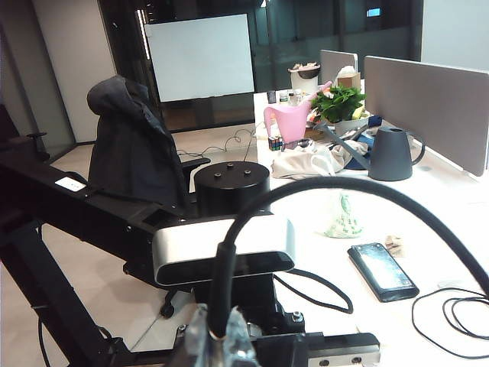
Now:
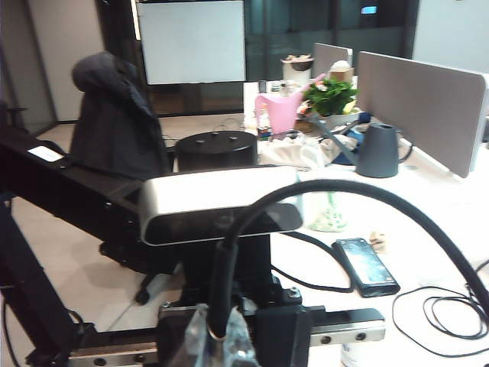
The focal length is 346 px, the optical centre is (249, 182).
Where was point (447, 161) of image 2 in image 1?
[460, 160]
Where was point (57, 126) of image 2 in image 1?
[76, 148]
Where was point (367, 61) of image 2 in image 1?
[373, 66]
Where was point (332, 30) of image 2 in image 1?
[338, 35]
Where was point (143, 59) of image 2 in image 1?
[154, 77]
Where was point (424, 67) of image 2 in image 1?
[429, 68]
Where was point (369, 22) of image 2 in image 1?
[374, 24]
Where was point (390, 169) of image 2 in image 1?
[403, 171]
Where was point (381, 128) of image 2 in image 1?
[390, 132]
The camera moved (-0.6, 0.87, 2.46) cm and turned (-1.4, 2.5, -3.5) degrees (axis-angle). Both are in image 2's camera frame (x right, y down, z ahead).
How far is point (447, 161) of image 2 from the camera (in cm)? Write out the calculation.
Match in image 1: (460, 160)
Lens distortion: small
Without the rotation = (460, 160) rotated by (1.4, -2.5, 3.5) degrees = (441, 164)
Disparity in x = 441 - 447 = -6 px, too small to triangulate
Depth: about 122.8 cm
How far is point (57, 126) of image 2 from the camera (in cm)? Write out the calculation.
Match in image 1: (76, 148)
Lens distortion: small
Without the rotation = (76, 148) rotated by (1.4, -2.5, 3.5) degrees = (59, 127)
Disparity in x = 59 - 57 = 2 px, too small to triangulate
Depth: about 465.0 cm
